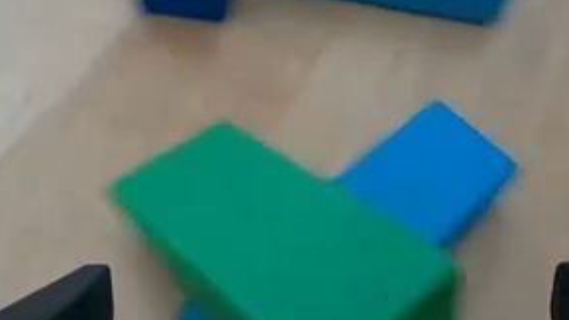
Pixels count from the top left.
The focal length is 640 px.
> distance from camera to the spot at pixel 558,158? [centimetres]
16.1
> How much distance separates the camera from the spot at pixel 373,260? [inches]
3.8
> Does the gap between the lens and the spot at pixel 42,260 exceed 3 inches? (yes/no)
Yes.
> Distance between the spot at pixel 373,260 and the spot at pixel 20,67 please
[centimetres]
10.4
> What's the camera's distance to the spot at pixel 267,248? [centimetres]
10.1
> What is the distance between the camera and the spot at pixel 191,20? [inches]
6.7
